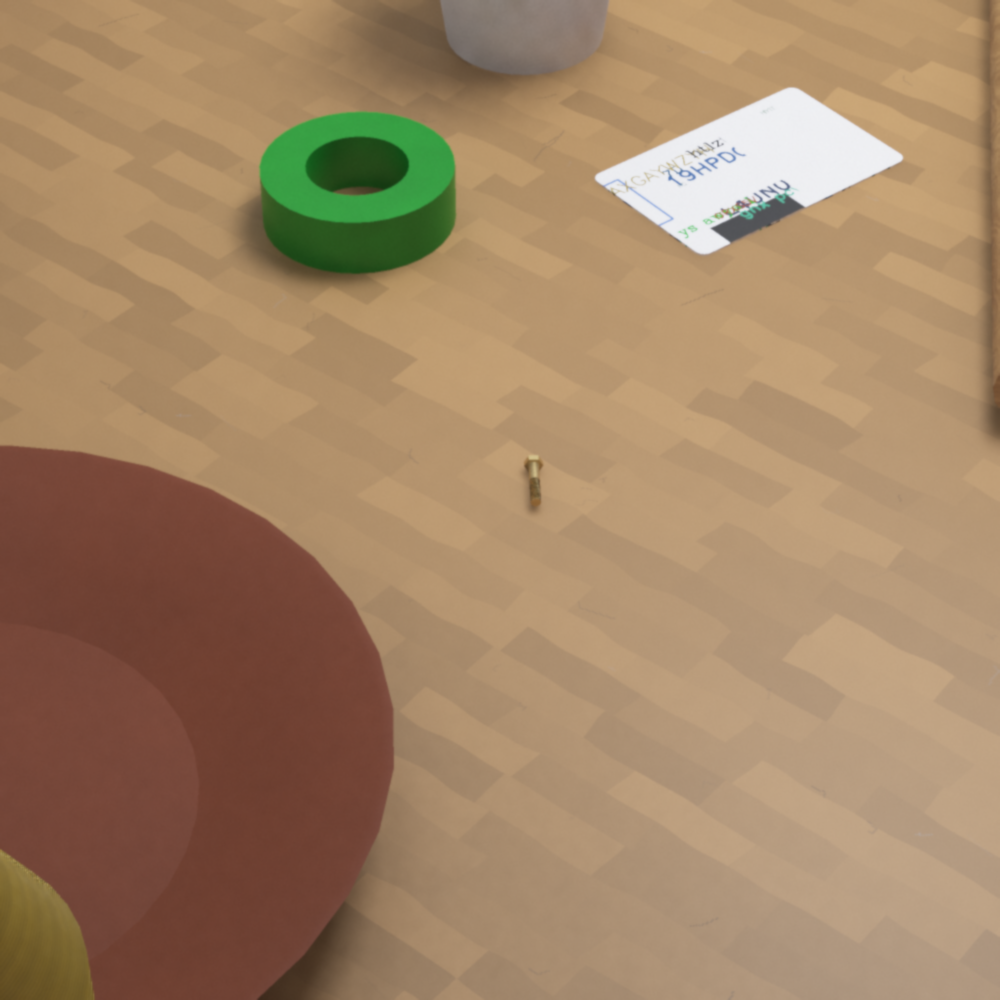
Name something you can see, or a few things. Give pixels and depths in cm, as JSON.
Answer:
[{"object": "card", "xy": [747, 170], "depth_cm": 86.2}]

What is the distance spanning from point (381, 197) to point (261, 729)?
0.215m

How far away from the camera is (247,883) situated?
0.626 metres

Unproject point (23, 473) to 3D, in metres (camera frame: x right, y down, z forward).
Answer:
(-0.127, -0.007, 0.722)

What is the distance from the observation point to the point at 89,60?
91.5 cm

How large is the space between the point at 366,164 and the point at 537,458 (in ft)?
0.485

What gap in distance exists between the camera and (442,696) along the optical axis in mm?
688

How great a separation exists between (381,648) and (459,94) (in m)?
0.262

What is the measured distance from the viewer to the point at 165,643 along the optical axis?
0.692 metres

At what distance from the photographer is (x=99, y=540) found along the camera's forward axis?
2.335 ft

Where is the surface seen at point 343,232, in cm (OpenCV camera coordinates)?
(-4.7, -8.0, 81.3)

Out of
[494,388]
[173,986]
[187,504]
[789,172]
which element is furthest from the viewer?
[789,172]

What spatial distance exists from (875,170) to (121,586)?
0.974 feet

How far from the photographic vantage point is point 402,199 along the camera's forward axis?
819mm

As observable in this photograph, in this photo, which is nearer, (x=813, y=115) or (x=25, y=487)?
(x=25, y=487)

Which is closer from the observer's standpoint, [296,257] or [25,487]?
[25,487]

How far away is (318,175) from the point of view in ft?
2.778

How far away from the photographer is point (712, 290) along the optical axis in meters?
0.816
